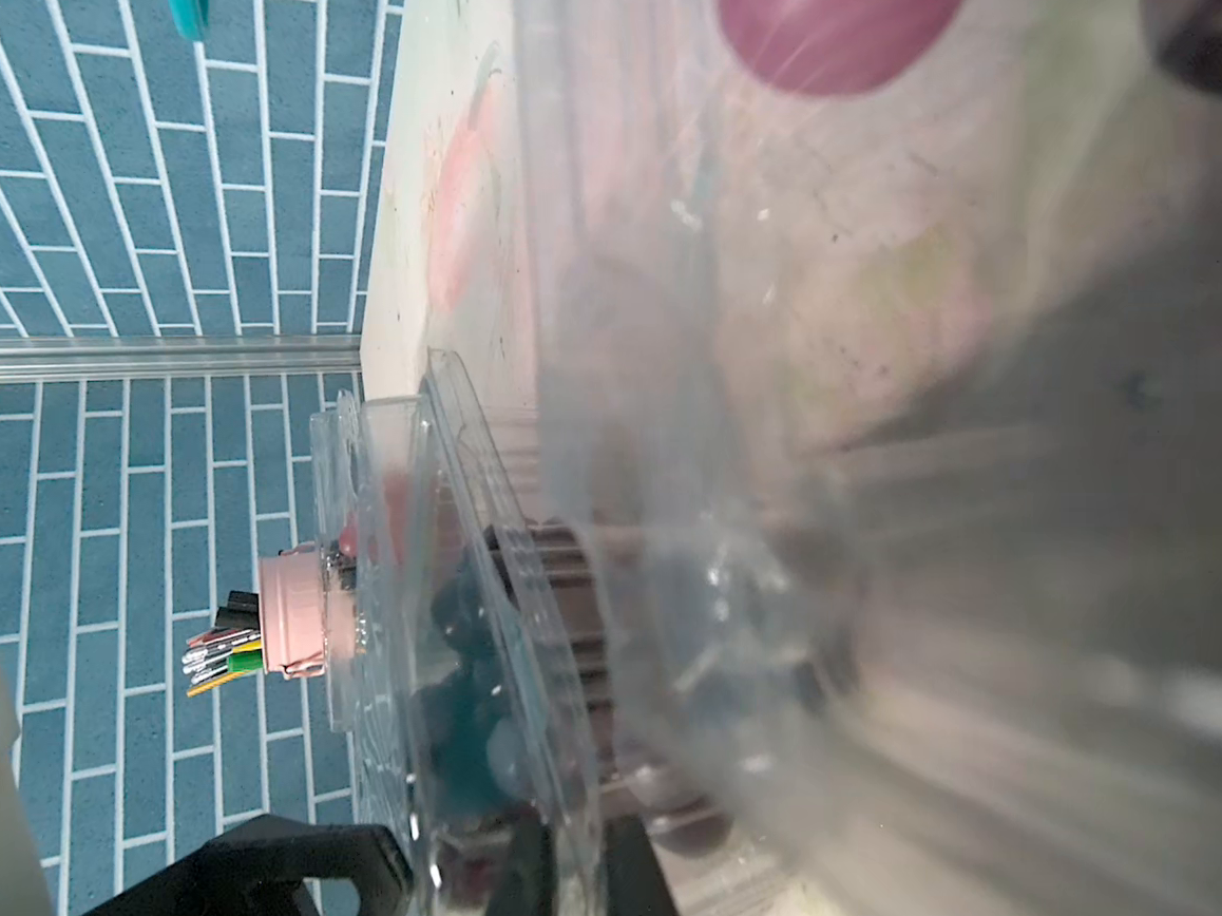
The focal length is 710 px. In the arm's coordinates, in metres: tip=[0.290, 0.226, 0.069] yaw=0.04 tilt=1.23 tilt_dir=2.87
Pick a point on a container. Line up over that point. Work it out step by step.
Container: at (1043, 129)
Spot straight below the gripper: (904, 751)
Offset right in the picture: about 0.013 m
Offset up in the picture: about 0.087 m
Picture right, in the arm's axes = (cos(yaw), sin(yaw)) = (cos(0.04), sin(0.04)) = (0.999, 0.040)
Picture up, in the arm's axes = (-sin(yaw), cos(yaw)) = (-0.040, 0.999)
Move = offset right * picture right + offset up * picture up = 0.013 * (0.999, 0.040) + 0.087 * (-0.040, 0.999) = (0.010, 0.087) m
Goal = tip + move = (0.290, 0.226) + (0.010, 0.087) = (0.300, 0.313) m
Length of the move = sqrt(0.010^2 + 0.087^2) = 0.088 m
Lined up before the move (within 0.02 m)? 0.088 >= 0.02, so no
